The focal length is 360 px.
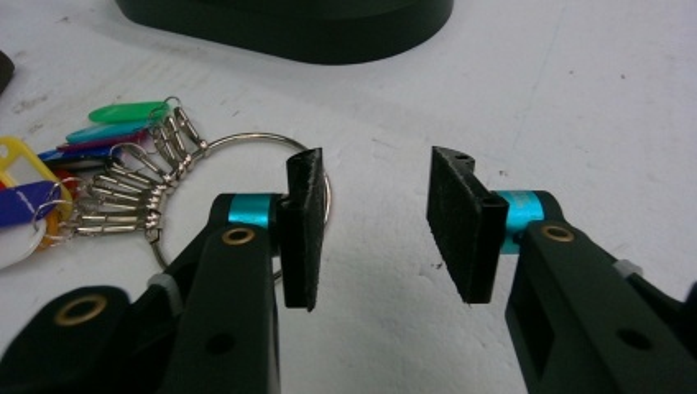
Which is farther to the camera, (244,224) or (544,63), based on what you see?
(544,63)

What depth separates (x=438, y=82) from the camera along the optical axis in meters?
0.207

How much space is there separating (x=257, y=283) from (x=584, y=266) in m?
0.058

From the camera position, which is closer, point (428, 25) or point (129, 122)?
point (129, 122)

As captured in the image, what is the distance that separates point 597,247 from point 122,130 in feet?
0.709

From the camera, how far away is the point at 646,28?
219 mm

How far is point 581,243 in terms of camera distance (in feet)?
0.227

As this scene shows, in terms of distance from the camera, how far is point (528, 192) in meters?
0.086

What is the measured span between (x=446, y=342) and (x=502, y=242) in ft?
0.199

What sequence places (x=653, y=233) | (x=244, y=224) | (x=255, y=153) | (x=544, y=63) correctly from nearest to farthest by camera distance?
(x=244, y=224), (x=653, y=233), (x=255, y=153), (x=544, y=63)

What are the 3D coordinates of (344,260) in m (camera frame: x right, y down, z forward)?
(-0.002, 0.026, 0.147)

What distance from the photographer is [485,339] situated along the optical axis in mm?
124

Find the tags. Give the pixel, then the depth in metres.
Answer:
(74, 173), 0.180 metres

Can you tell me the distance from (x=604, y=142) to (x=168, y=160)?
218 mm

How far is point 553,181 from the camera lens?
0.524 ft

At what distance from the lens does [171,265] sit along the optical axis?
7.4 cm

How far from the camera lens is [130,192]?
171mm

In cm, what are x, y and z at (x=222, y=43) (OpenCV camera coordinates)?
(-8.8, -10.8, 25.1)
